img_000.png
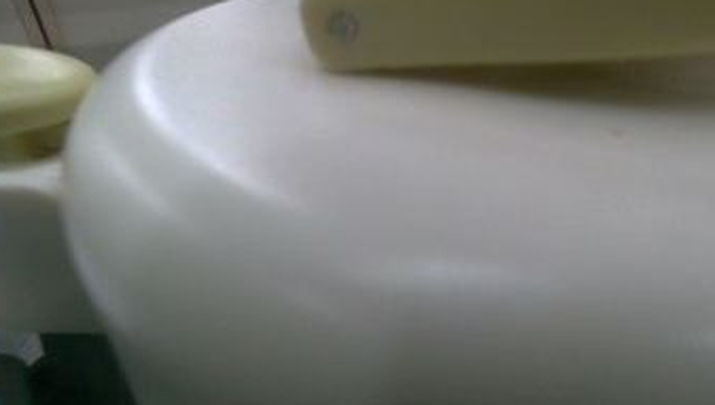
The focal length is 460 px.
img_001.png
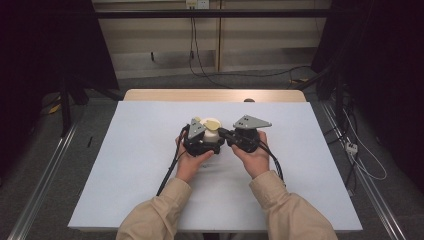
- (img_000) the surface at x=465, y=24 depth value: 60 millimetres
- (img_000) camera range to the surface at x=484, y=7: 58 millimetres
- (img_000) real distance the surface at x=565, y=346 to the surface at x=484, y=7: 42 millimetres
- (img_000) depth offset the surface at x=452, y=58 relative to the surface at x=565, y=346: 22 millimetres
